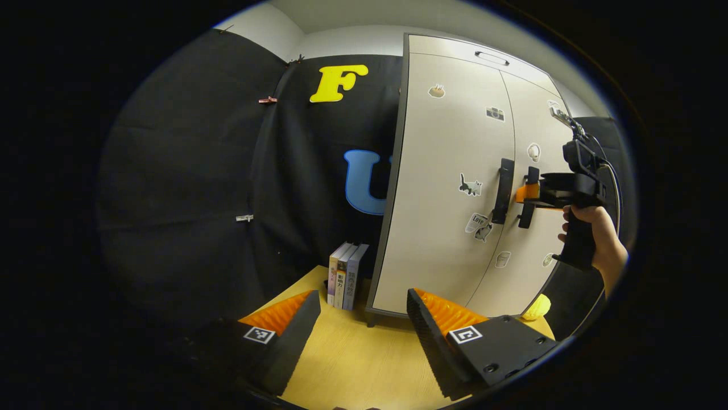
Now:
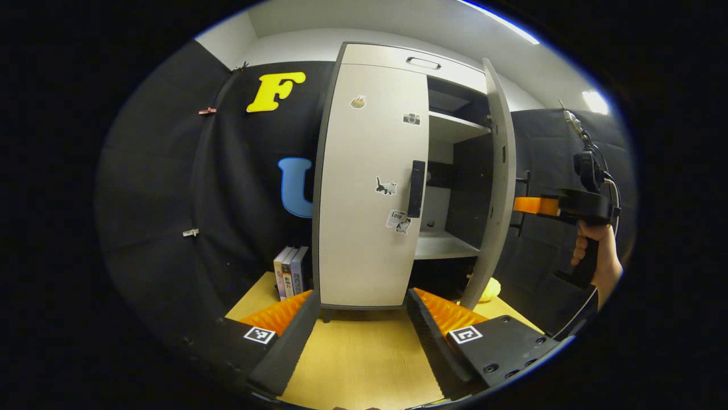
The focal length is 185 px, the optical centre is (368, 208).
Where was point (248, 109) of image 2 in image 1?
[311, 99]
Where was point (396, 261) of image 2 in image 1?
[468, 270]
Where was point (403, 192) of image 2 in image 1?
[487, 194]
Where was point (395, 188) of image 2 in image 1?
[480, 188]
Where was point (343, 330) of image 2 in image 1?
[385, 337]
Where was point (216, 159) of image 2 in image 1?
[277, 148]
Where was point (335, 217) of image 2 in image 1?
[410, 215]
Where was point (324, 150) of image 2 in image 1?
[402, 139]
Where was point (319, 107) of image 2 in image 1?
[387, 99]
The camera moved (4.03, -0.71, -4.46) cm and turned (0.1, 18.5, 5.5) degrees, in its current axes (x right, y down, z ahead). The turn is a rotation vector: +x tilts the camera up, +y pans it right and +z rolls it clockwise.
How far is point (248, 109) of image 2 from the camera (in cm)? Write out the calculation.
Match in image 1: (311, 99)
Lens distortion: too large to triangulate
Depth ~ 69.3 cm
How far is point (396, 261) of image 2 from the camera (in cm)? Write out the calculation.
Match in image 1: (468, 270)
Lens distortion: too large to triangulate
Depth ~ 44.3 cm
